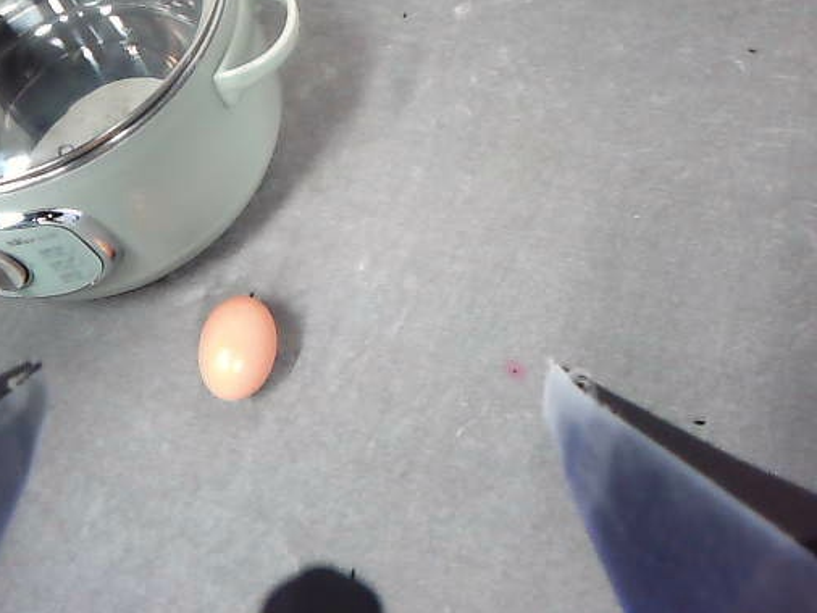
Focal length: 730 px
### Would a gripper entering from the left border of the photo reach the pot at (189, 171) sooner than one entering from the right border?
yes

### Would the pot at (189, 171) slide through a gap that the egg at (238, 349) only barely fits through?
no

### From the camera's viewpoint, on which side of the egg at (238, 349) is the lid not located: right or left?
right

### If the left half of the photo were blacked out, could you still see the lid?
no

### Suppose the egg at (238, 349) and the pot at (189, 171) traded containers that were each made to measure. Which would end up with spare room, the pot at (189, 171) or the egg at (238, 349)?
the egg

